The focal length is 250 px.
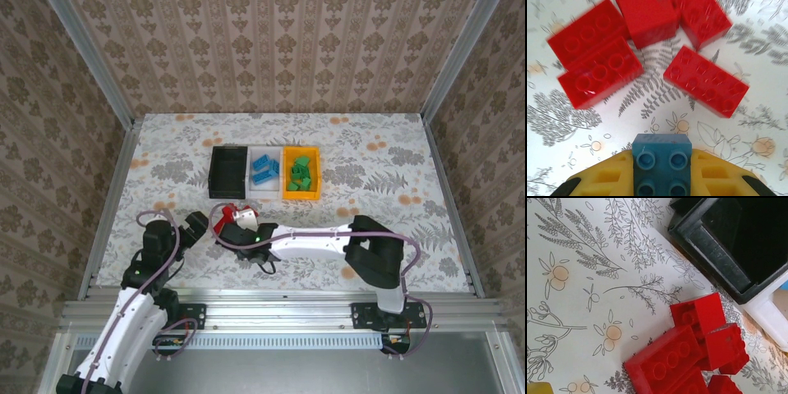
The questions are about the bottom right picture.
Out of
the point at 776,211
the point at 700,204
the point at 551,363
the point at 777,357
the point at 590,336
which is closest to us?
the point at 551,363

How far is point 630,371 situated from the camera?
188 mm

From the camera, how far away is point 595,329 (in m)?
0.18

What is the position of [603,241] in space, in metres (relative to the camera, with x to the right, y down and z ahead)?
(-0.043, -0.043, 0.202)

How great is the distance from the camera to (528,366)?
15.2cm

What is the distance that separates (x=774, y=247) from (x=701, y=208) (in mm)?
118

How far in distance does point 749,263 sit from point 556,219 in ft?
0.69

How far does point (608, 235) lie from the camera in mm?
206

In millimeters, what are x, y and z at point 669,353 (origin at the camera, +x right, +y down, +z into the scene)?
(10, 46, 197)

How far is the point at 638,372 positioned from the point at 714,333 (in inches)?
3.20

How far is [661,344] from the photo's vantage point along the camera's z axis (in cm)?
19.3

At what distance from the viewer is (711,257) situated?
9.20 inches

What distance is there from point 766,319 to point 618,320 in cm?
18.0

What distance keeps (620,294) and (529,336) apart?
0.241ft

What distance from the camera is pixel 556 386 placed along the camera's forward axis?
0.16 m

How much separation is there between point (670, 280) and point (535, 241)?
0.12m

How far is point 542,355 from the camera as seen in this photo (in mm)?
158

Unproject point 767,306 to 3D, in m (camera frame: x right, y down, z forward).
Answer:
(0.125, 0.012, 0.275)

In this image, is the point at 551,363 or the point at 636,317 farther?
the point at 636,317

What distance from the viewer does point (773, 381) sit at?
343mm

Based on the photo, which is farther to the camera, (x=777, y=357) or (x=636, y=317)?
(x=777, y=357)

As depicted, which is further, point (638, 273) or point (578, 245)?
point (638, 273)

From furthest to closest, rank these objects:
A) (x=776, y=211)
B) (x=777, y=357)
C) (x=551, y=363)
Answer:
(x=777, y=357) > (x=776, y=211) > (x=551, y=363)
